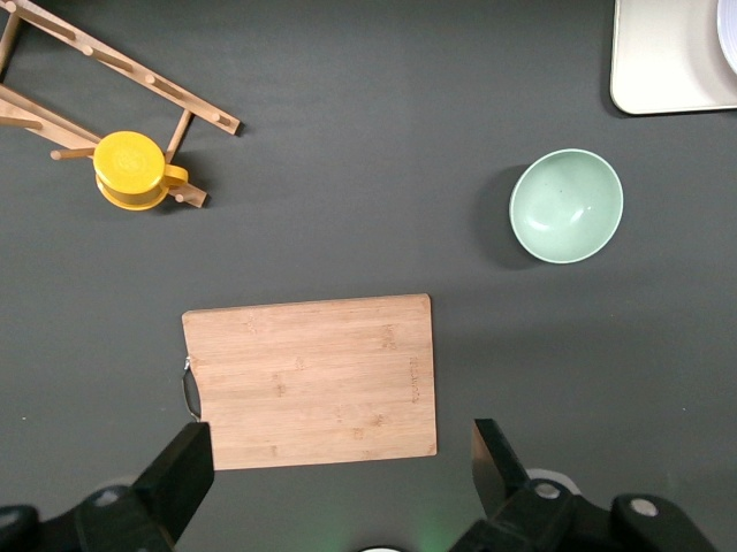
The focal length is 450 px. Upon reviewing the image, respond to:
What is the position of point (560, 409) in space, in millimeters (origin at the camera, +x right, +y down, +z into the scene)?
(271, 186, 640)

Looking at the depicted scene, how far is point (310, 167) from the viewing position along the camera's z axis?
1.848 ft

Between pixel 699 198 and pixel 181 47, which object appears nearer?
pixel 181 47

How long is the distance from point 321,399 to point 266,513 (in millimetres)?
216

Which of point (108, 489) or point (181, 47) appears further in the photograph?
point (181, 47)

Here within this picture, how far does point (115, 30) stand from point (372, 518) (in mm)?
742

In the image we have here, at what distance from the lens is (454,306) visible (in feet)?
1.98

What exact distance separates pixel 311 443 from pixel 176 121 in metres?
0.46

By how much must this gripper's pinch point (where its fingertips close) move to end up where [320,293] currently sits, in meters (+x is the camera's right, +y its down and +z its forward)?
(-0.058, -0.045, 0.434)

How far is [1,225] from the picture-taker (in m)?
0.57

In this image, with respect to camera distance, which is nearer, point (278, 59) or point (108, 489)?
point (108, 489)

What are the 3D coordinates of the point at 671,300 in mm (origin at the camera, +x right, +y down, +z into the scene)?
(410, 27, 605)

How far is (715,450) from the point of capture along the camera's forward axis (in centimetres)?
65.6

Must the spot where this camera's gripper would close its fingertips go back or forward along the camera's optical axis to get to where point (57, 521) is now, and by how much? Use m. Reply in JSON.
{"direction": "back", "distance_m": 0.059}

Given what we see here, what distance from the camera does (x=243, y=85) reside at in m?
0.54

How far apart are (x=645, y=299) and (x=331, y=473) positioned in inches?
20.01

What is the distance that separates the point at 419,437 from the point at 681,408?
382 mm

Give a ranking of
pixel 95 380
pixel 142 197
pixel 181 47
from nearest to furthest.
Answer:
1. pixel 142 197
2. pixel 181 47
3. pixel 95 380

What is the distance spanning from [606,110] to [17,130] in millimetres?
731

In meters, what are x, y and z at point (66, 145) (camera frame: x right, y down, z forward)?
(-0.351, -0.156, 0.507)

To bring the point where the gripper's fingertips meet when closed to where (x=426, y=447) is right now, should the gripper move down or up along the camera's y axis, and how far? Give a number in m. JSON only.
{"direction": "down", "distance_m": 0.178}

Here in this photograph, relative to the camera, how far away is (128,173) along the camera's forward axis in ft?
1.50

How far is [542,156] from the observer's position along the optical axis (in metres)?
0.56

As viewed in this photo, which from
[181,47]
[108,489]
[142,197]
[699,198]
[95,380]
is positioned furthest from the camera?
[95,380]

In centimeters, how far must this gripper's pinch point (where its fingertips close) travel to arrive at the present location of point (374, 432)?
49.2

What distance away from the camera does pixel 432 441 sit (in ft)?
2.09

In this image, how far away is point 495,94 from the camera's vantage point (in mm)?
547
